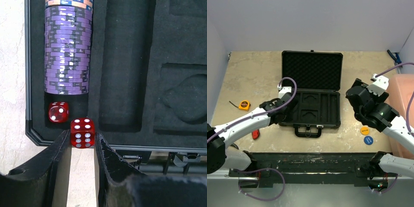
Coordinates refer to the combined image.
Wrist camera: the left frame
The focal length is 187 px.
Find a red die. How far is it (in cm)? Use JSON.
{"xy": [82, 132], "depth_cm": 13.9}
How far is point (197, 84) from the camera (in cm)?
19.0
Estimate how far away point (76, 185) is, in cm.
25.1
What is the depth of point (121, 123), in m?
0.198
